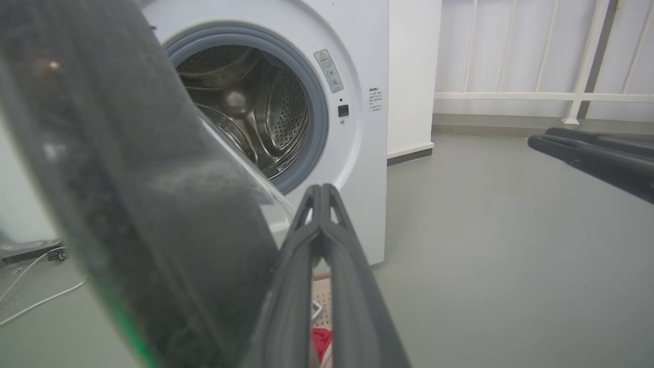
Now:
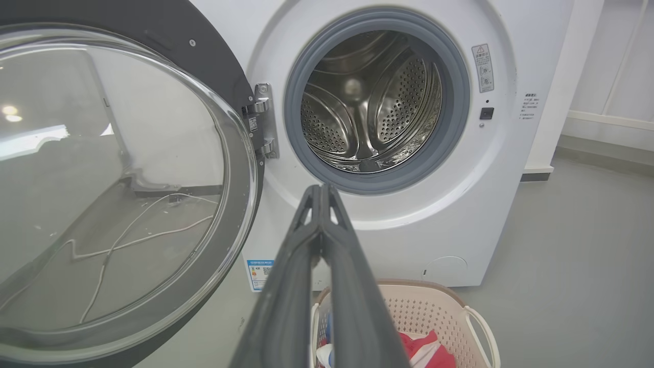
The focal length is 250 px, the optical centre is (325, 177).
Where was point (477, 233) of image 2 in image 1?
[367, 216]
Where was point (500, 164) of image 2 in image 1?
[367, 152]
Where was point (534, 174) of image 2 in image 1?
[420, 151]
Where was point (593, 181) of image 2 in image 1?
[466, 148]
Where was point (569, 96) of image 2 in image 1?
[432, 82]
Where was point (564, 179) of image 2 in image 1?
[446, 151]
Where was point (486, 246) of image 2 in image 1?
[378, 225]
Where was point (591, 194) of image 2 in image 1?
[465, 160]
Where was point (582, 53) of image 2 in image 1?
[434, 45]
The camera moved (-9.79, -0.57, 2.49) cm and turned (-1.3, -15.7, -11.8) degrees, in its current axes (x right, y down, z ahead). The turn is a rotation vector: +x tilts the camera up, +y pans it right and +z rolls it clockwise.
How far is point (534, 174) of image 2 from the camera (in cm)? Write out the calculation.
Same point in image 1: (420, 151)
Lens distortion: too large to triangulate
Depth by eye ≈ 115.8 cm
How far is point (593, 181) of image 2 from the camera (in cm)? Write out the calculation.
Same point in image 1: (466, 148)
Lens distortion: too large to triangulate
Depth by eye ≈ 113.7 cm
